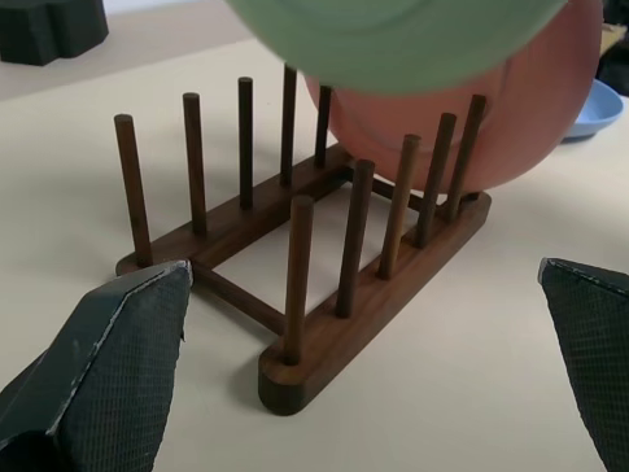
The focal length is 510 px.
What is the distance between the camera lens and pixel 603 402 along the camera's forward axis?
0.265ft

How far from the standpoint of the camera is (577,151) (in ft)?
1.45

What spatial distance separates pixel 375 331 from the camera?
0.24 meters

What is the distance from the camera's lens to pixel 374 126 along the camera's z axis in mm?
338

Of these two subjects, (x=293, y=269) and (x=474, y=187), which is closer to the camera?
(x=293, y=269)

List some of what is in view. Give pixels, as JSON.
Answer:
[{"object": "rack", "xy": [322, 259]}]

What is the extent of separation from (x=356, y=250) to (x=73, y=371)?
16.9cm

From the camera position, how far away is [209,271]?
0.26 meters

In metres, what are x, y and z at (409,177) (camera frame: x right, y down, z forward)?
(0.044, -0.028, 0.239)

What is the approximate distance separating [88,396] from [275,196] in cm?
26.6

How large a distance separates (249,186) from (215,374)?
0.13 metres

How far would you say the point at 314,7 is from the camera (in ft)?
0.77

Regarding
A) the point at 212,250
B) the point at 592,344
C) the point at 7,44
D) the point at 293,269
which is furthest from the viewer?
the point at 7,44

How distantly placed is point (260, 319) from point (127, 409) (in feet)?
0.55

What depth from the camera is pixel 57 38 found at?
0.55 meters

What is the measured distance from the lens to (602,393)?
81mm

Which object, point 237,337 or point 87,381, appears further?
point 237,337

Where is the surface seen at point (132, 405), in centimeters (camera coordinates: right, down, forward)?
(-2.6, 2.4, 7.4)
